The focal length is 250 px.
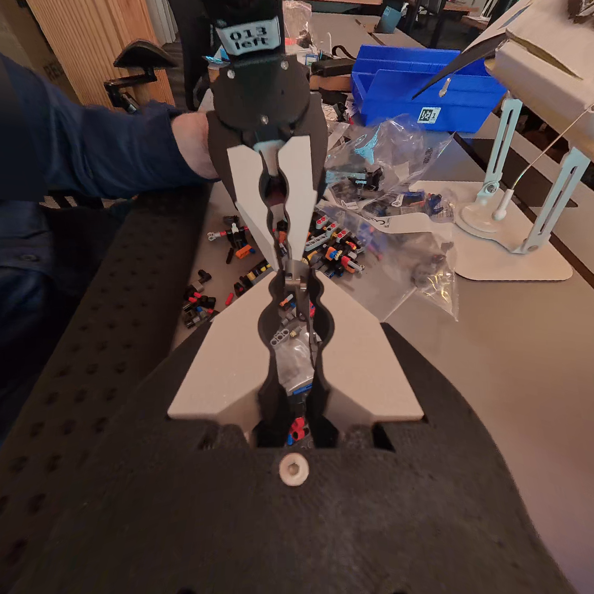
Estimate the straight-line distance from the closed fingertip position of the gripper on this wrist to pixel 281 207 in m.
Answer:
0.261

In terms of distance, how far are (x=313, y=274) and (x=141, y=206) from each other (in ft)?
1.058

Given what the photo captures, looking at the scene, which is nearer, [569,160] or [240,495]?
[240,495]

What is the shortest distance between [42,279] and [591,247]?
71.4cm

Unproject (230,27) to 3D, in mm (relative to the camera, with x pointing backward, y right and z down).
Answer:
(-149, -40, -162)

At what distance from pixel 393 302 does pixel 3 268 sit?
1.336 feet

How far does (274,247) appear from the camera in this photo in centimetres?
18.9

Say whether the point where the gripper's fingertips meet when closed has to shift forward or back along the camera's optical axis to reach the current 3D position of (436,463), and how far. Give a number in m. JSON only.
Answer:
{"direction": "back", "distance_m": 0.098}

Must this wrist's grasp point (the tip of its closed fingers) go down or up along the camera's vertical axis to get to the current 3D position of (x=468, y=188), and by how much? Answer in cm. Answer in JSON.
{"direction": "up", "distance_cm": 17.5}

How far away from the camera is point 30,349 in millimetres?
292

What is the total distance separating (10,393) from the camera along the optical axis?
305 millimetres

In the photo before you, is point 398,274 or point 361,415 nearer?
point 361,415

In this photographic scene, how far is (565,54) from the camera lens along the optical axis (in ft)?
0.741

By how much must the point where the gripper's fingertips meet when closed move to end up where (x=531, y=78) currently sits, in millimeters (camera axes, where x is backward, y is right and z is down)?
(-91, 229, -199)

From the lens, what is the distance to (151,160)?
30.6 centimetres

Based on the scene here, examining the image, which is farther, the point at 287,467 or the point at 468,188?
the point at 468,188

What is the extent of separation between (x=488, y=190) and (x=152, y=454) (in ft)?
1.736

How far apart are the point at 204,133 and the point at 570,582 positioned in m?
0.483

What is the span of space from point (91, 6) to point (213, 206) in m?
0.532

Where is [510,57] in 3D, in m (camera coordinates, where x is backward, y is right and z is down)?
(-0.271, 0.233, -0.260)

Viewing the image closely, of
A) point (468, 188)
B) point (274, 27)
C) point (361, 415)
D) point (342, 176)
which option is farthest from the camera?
point (468, 188)

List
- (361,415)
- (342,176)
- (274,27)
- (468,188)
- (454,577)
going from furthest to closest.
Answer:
(468,188) → (342,176) → (274,27) → (361,415) → (454,577)

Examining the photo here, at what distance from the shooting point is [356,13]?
1474mm

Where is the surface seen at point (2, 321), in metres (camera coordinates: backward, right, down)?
(-0.249, -0.294, 0.024)

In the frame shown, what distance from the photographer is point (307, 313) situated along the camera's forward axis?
13.3cm

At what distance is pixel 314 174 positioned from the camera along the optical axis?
18.7cm

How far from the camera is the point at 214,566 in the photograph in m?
0.038
